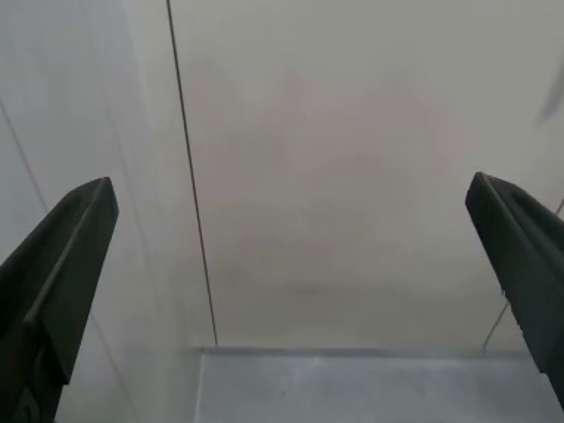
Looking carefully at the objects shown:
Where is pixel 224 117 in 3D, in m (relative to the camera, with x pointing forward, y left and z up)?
(0.420, 0.051, 0.083)

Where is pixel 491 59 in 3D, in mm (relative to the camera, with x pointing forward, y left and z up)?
(397, -170, 124)

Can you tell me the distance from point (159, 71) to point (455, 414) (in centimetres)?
64.0

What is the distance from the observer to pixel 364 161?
465 millimetres

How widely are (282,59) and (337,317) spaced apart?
0.393 meters

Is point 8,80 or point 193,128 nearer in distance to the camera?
point 8,80

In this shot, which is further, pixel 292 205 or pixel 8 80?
pixel 292 205

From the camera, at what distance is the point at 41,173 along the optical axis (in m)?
0.206

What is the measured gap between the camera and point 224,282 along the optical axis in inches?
23.36

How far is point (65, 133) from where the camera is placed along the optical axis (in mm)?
232

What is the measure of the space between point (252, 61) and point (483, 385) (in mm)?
627

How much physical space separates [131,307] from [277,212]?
0.198 metres

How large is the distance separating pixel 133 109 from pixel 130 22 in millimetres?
64

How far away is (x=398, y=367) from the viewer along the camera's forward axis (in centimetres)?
75.9

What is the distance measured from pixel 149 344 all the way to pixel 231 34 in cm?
27.2

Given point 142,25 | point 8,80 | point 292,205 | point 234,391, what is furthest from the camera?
point 234,391

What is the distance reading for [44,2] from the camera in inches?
8.19

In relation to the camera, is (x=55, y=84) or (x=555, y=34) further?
(x=555, y=34)

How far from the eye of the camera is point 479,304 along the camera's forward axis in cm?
65.1

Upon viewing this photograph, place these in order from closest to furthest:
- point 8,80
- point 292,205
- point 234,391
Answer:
point 8,80 → point 292,205 → point 234,391

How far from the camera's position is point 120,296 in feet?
1.092

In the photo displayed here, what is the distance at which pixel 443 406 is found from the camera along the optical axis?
2.372 feet

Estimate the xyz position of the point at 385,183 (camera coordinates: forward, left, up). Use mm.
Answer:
(487, -102, 28)
